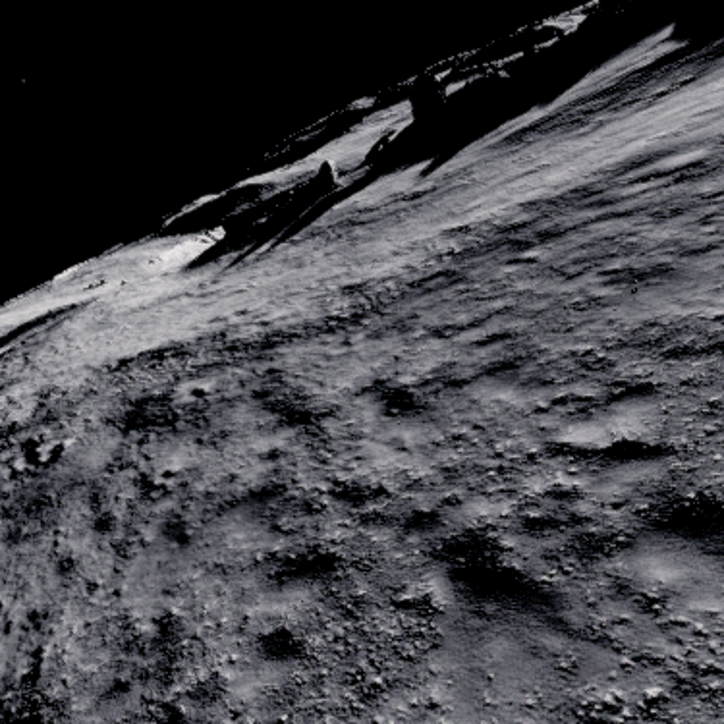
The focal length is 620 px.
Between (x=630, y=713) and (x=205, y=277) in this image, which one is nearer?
(x=630, y=713)

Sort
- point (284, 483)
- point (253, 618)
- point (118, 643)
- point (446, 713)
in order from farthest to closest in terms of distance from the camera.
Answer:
point (284, 483)
point (118, 643)
point (253, 618)
point (446, 713)

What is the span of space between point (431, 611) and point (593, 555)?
156 centimetres

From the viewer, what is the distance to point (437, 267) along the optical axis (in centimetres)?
1609

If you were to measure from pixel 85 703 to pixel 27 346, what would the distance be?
31037 millimetres

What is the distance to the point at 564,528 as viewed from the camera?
6357 mm

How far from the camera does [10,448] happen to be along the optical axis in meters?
18.2

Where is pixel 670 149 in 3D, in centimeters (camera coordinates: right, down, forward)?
(733, -518, 1522)

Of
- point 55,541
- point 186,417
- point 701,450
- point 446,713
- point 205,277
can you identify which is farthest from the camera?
point 205,277

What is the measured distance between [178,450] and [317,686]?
25.1 ft

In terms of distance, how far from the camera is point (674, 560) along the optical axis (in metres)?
5.52

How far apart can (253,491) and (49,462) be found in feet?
29.0

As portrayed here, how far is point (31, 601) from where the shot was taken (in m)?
10.3

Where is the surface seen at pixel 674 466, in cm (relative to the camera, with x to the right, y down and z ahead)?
(286, 92, 635)

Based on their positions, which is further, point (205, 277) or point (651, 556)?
point (205, 277)

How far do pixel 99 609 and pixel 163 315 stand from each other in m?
20.8

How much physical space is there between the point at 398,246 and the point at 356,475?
13153mm

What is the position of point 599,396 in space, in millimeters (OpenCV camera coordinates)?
(2752, 351, 7829)

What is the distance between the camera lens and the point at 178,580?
884cm

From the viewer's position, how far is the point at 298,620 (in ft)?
23.2

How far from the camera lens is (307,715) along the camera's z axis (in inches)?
235

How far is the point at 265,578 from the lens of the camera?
7944 mm

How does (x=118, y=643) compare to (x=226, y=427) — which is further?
(x=226, y=427)
